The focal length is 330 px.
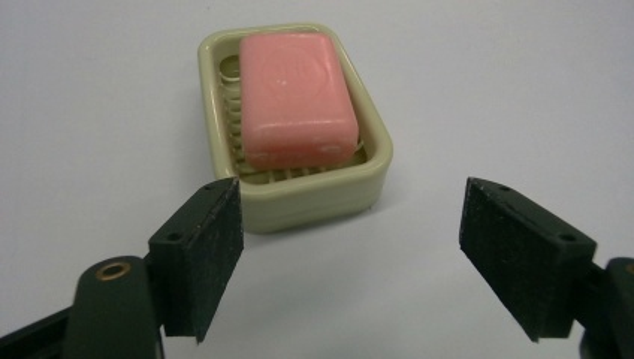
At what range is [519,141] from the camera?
0.675 ft

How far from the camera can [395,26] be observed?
266mm

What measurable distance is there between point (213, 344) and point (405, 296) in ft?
0.28

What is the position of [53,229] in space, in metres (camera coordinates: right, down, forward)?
(-0.127, 0.024, 0.155)

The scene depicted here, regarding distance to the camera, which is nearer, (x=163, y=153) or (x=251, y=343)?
(x=251, y=343)

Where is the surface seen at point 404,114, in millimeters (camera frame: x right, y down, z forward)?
(57, -43, 212)

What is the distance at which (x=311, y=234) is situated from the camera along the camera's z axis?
0.532 ft

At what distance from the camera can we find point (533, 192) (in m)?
0.18

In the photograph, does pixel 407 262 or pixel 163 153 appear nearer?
pixel 407 262

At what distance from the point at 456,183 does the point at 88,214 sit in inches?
7.68

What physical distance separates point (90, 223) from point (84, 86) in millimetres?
104

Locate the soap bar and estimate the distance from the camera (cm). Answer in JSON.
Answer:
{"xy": [295, 97], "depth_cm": 14.8}

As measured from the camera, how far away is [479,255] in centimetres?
8.8

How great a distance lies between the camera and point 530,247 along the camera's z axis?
7.2 cm

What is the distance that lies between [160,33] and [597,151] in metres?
0.31

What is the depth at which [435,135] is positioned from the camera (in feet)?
0.67

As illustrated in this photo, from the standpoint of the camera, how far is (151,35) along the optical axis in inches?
9.45

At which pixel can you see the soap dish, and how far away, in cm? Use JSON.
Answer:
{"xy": [319, 201], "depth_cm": 14.8}

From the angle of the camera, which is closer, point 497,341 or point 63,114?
point 497,341
